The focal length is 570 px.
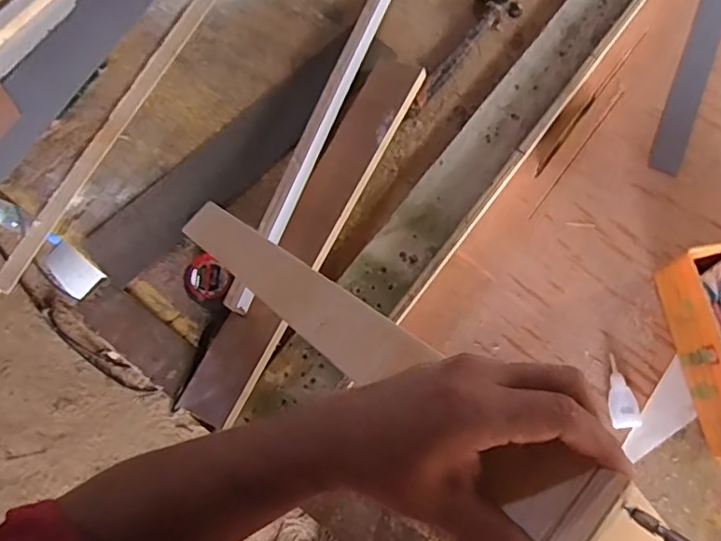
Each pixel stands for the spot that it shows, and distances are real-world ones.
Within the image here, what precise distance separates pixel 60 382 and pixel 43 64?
965 millimetres

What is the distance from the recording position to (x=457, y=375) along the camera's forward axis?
0.27 meters

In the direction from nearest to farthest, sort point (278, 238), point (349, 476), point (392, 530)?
point (349, 476) → point (392, 530) → point (278, 238)

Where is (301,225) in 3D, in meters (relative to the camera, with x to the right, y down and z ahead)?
(-0.073, -0.056, 0.713)

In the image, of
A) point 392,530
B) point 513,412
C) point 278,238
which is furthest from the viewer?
point 278,238

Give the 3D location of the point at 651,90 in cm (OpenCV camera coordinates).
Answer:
(41.1, -25.3, 79.2)

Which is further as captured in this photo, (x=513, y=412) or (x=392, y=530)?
(x=392, y=530)

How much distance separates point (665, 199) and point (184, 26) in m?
0.71

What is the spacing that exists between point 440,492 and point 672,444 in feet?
1.68

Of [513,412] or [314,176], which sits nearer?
[513,412]

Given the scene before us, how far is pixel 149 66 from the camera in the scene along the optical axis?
0.81m

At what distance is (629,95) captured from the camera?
788mm

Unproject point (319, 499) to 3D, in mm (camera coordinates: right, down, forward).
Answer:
(-45, 259, 637)

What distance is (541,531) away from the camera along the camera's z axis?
0.870 feet

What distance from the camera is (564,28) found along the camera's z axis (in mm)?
808

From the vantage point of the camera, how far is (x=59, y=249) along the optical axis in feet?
5.10

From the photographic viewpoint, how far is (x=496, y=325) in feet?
2.26

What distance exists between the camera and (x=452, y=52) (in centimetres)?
80.3

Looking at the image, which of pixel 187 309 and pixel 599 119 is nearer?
pixel 187 309

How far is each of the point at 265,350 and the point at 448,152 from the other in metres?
0.35

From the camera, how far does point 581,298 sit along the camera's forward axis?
69.9 cm

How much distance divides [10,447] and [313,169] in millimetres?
1257

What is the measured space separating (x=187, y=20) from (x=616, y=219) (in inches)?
26.09
